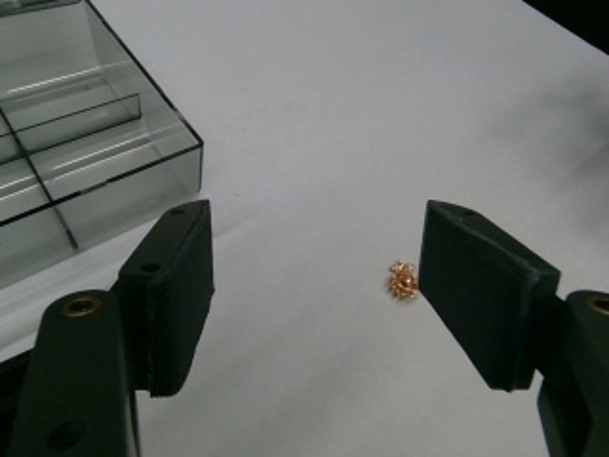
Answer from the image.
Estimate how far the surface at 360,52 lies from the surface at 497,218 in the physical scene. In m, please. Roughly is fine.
The surface at 497,218 and the surface at 360,52 are 0.16 metres apart.

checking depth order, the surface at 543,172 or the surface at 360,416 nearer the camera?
Looking at the surface at 543,172 and the surface at 360,416, the camera sits closer to the surface at 360,416.

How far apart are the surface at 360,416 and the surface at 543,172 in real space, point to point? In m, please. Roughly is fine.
Measured point to point, the surface at 360,416 and the surface at 543,172 are 0.21 metres apart.

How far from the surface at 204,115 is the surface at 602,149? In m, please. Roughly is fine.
The real-world distance between the surface at 602,149 and the surface at 204,115 is approximately 0.28 metres.

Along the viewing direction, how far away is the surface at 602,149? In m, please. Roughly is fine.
Measured from the camera, the surface at 602,149 is 0.31 metres away.

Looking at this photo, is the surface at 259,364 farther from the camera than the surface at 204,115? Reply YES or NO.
NO

